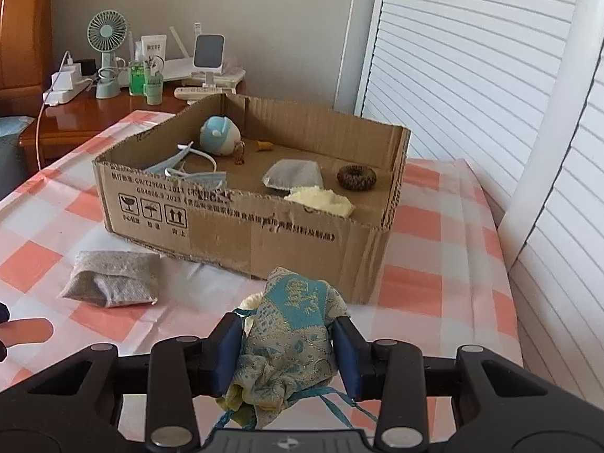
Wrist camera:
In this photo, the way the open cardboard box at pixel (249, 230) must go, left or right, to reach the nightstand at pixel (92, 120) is left.
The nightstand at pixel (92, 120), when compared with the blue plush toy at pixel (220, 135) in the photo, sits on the left.
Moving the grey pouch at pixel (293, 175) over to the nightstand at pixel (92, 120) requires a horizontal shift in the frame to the left.
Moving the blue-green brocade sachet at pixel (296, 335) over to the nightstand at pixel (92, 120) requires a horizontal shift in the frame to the left.
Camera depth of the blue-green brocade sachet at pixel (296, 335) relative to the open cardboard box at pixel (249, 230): closer.
